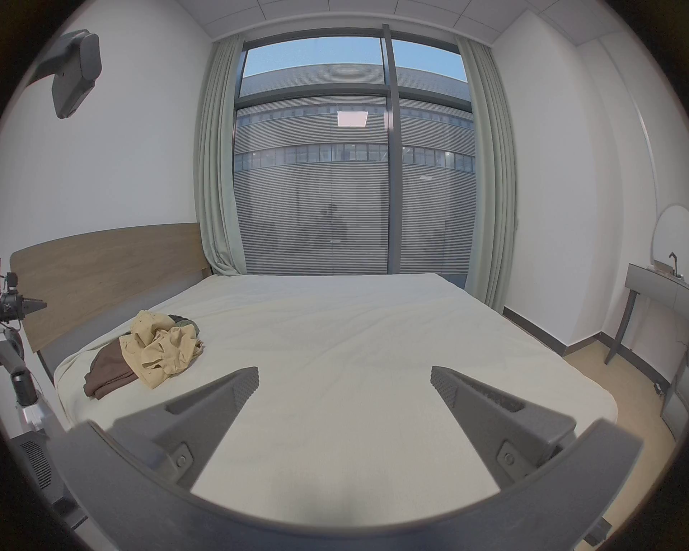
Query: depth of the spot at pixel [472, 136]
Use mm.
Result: 1211 millimetres
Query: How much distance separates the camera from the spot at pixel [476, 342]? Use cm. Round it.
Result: 55 centimetres
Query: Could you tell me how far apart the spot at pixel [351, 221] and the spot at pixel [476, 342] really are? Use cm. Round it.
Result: 126 centimetres
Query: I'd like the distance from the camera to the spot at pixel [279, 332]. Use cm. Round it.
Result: 67 centimetres
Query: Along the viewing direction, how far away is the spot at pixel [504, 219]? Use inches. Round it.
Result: 48 inches
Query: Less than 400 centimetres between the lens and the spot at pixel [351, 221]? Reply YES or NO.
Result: YES
